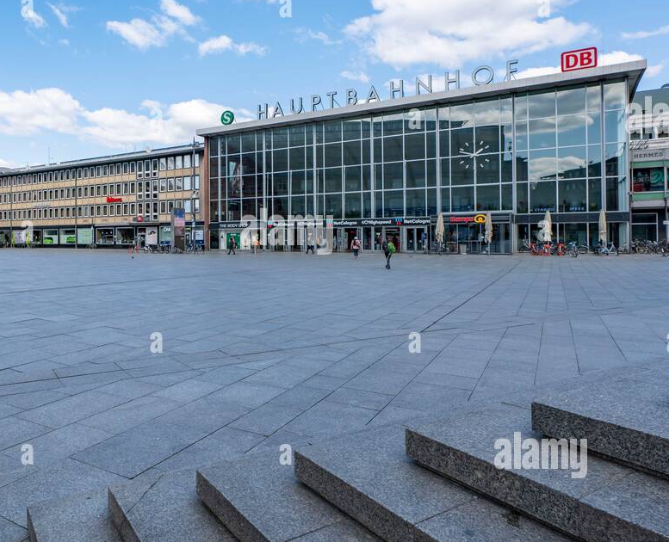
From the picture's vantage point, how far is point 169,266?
30.0 m

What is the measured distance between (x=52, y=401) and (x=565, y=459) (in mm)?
4531

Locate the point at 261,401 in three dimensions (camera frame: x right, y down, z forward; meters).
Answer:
(-0.72, 1.26, 5.30)

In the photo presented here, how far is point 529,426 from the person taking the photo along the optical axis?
132 inches

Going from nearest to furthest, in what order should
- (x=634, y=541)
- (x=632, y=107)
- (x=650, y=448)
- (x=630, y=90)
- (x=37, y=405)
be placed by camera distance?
1. (x=634, y=541)
2. (x=650, y=448)
3. (x=37, y=405)
4. (x=630, y=90)
5. (x=632, y=107)

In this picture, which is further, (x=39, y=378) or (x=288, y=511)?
(x=39, y=378)

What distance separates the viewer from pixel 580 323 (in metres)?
10.00

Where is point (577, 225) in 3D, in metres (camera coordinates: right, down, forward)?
(17.97, -3.39, 43.20)

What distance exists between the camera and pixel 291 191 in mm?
54800

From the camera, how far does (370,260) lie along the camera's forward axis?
37735mm

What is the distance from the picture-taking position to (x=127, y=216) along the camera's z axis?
77.1m

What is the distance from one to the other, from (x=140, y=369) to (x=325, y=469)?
13.7 feet

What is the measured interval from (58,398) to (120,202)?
257ft

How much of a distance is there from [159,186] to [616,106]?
178 feet

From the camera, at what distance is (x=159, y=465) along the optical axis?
3755 millimetres

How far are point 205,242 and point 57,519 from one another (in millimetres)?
60532

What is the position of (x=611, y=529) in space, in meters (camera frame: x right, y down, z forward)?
(1.06, 1.00, 2.24)

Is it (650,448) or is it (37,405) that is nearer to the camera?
(650,448)

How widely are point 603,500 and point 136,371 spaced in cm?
530

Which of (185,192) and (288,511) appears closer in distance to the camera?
(288,511)

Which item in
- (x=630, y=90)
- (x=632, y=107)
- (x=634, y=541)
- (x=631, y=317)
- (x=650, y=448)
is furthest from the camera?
(x=632, y=107)

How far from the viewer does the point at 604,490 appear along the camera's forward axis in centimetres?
244

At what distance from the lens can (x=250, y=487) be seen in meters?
2.97
